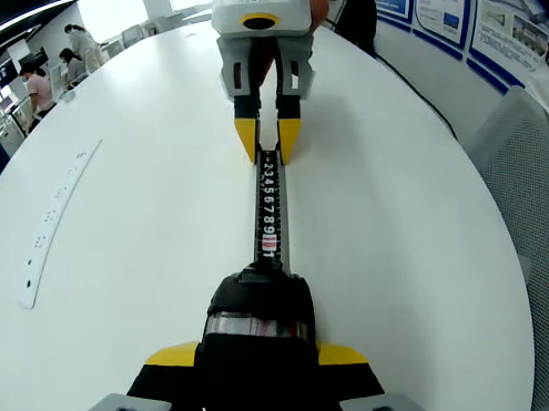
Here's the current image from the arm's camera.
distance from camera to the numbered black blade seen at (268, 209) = 0.20m
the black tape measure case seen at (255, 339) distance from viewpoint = 0.07m
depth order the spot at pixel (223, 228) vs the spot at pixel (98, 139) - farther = the spot at pixel (98, 139)
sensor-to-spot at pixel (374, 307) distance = 0.15m
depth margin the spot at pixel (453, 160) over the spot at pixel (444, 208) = 0.05m
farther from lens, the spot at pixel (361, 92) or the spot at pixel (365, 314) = the spot at pixel (361, 92)
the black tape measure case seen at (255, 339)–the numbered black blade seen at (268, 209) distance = 0.13m
